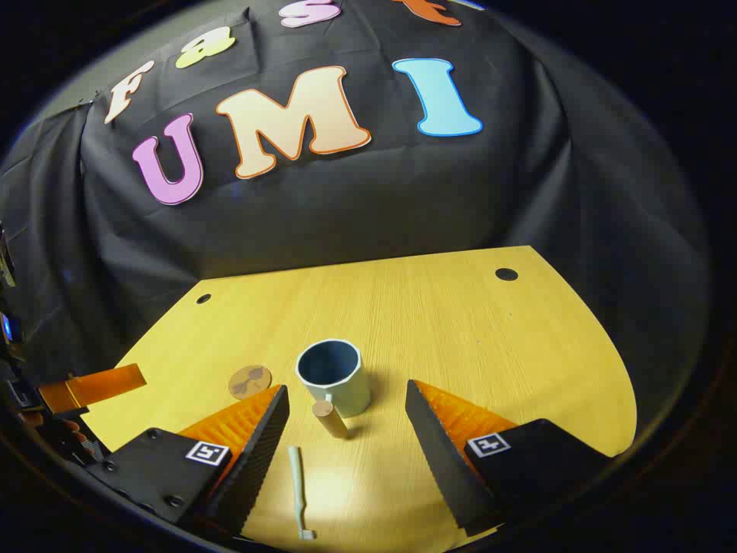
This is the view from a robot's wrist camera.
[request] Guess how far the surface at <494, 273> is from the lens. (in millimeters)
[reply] 517
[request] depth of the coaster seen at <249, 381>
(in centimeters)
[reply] 35
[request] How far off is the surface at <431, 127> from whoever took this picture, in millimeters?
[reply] 499
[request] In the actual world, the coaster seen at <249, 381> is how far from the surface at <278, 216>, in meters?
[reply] 0.49
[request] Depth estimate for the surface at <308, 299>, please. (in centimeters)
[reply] 56
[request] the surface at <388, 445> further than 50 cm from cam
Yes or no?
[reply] No
